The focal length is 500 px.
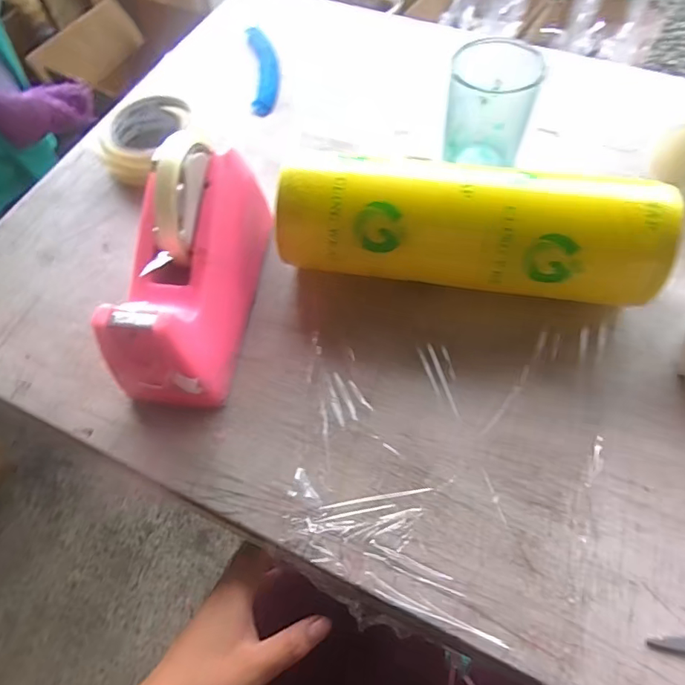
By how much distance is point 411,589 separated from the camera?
305mm

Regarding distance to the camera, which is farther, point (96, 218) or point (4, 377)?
point (96, 218)

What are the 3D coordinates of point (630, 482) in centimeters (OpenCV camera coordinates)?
(18.8, 9.2, 32.5)

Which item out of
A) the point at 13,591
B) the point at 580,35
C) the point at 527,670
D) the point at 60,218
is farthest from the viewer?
the point at 580,35

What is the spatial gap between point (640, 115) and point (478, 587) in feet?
1.430

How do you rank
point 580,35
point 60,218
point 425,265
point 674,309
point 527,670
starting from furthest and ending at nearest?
1. point 580,35
2. point 60,218
3. point 674,309
4. point 425,265
5. point 527,670

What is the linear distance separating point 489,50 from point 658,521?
40.2 cm

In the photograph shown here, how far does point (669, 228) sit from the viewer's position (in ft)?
1.034

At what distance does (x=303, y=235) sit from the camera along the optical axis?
1.163ft

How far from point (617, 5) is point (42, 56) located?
4.944ft

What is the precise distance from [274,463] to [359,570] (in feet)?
0.290

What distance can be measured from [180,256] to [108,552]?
893 millimetres

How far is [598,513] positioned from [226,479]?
9.64 inches

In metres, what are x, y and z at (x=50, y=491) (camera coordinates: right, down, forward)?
(-0.637, 0.325, 1.084)

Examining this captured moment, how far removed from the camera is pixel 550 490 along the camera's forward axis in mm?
324

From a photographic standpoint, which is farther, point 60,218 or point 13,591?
point 13,591

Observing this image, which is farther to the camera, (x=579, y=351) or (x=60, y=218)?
(x=60, y=218)

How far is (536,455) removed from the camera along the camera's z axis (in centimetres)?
33.4

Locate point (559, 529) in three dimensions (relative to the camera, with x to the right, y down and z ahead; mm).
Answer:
(137, 118, 314)

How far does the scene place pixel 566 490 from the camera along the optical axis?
323mm

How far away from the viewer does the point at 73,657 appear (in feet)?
2.989

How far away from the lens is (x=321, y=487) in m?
0.334

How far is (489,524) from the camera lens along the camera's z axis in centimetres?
31.7
